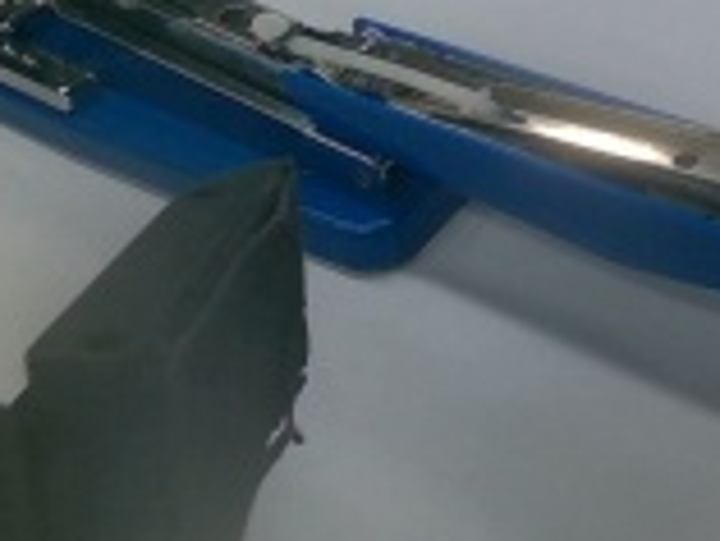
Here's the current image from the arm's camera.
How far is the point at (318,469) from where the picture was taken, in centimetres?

About 17.2 centimetres.

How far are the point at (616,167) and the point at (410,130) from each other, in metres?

About 0.042 metres.

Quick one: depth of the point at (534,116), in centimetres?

About 17.6 centimetres.

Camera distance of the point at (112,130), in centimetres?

About 22.9 centimetres.

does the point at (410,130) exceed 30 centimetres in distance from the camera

Nope.

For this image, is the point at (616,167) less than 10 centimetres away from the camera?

Nope.

